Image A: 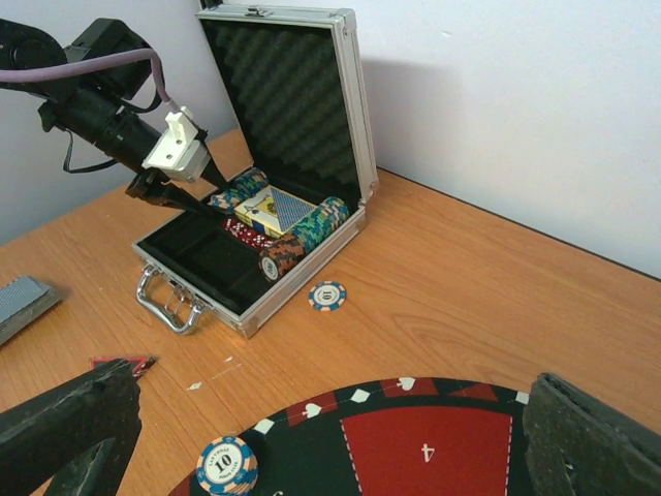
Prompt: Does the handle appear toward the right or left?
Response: left

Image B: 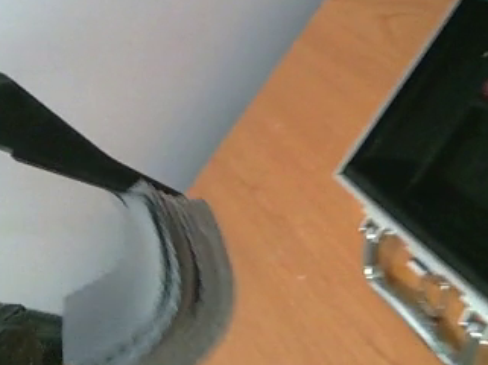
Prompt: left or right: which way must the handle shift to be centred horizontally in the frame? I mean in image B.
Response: left

